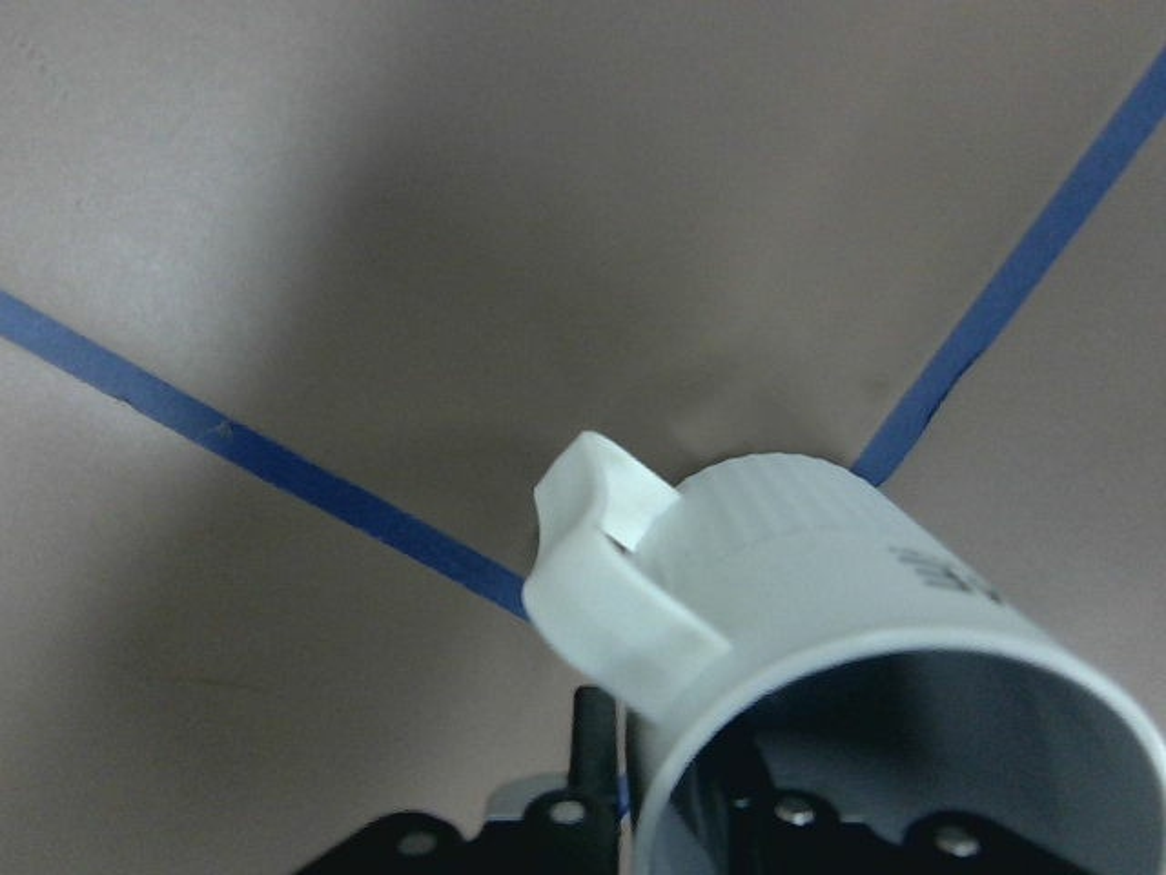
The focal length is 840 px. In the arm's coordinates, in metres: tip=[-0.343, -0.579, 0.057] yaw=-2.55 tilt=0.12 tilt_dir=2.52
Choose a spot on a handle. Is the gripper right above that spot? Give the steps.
Handle: pixel (596, 609)
Where the gripper would land: (653, 744)
Error right in the image ≈ -0.011 m
Error up in the image ≈ 0.037 m
Image right, in the arm's axes = (cos(yaw), sin(yaw)) = (cos(-2.55), sin(-2.55)) = (-0.830, -0.558)
Image up, in the arm's axes = (-sin(yaw), cos(yaw)) = (0.558, -0.830)
Move = error right × image right + error up × image up = -0.011 × (-0.830, -0.558) + 0.037 × (0.558, -0.830) = (0.030, -0.025) m
Target = tip + move = (-0.343, -0.579) + (0.030, -0.025) = (-0.313, -0.604) m
Length of the move = √(0.030² + (-0.025)²) = 0.039 m
Lined up (within 0.02 m)? 0.039 ≥ 0.02, so no
